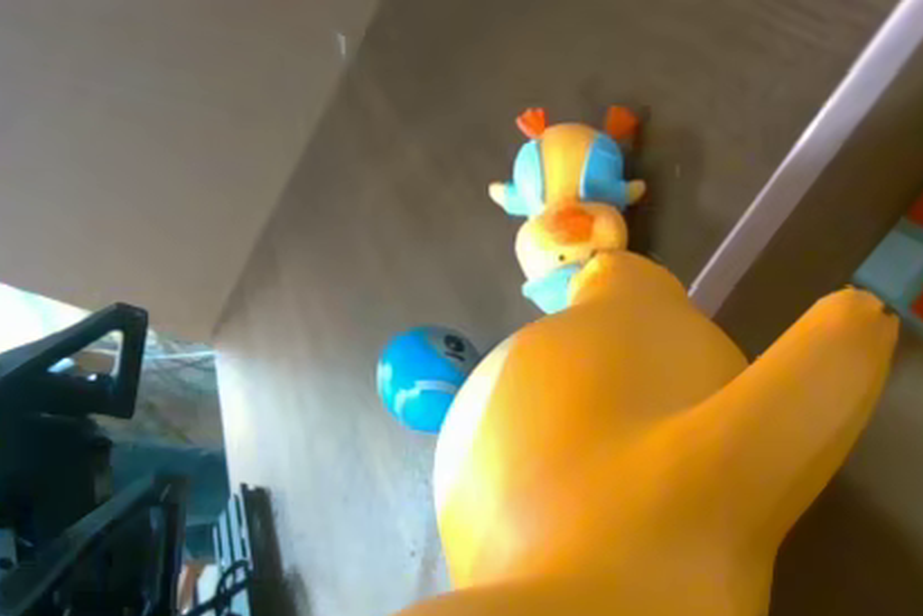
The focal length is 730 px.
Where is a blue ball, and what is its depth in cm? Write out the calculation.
Pixel: (433, 357)
Endpoints: (397, 415), (446, 329)
Span in pixels = sqrt((446 - 397)^2 + (415 - 329)^2) = 99 px
Physical span ≈ 5.4 cm
Distance = focal length * physical span / span in pixels = 730 * 5.4 / 99 = 39.8 cm
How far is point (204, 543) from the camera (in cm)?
64.6
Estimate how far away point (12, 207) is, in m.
0.77
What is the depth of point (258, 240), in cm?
86.4
